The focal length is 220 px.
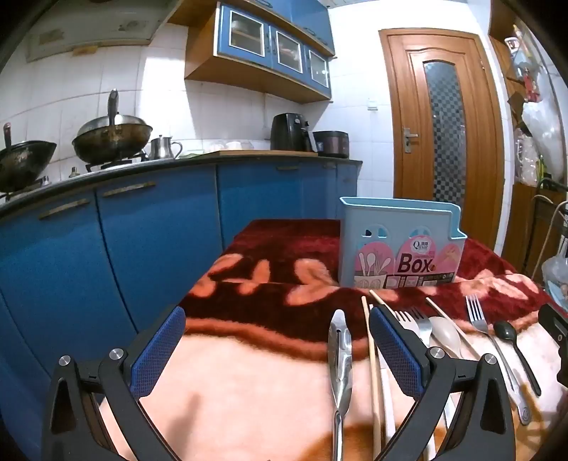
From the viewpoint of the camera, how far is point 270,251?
1.264 ft

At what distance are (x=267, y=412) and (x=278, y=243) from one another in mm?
327

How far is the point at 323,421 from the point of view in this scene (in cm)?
10.6

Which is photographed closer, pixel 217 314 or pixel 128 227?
pixel 217 314

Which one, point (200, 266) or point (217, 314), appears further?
point (200, 266)

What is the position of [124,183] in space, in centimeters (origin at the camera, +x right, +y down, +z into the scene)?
(-39.3, -15.1, 44.3)

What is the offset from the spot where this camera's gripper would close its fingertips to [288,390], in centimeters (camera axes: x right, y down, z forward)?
(0.7, 7.4, 0.4)

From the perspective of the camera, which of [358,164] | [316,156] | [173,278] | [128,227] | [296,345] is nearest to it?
[296,345]

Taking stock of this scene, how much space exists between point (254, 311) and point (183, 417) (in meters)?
0.137

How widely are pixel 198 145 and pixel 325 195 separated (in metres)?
0.782

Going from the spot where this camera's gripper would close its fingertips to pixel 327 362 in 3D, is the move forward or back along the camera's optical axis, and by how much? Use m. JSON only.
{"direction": "forward", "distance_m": 0.027}

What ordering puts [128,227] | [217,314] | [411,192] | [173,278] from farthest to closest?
[411,192] > [173,278] > [128,227] > [217,314]

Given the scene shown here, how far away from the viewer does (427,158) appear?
3.900 feet

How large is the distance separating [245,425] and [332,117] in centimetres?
187.8

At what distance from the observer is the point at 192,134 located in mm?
1033

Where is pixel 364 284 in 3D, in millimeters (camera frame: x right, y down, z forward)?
(110, 54, 264)

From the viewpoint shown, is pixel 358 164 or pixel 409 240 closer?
pixel 409 240

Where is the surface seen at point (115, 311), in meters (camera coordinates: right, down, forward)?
(-0.461, 0.193, 0.471)

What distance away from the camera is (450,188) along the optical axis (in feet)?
3.753

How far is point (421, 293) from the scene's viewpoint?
0.231m

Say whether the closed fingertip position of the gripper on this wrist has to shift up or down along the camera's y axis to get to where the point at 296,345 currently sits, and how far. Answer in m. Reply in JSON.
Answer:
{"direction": "down", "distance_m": 0.056}

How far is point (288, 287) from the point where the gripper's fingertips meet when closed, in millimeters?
144

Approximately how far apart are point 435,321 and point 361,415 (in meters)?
0.125

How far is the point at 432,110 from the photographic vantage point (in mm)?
1029

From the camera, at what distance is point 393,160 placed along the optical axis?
1.358m

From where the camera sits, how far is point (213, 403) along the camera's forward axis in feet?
0.398

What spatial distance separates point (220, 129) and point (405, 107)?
127.9cm
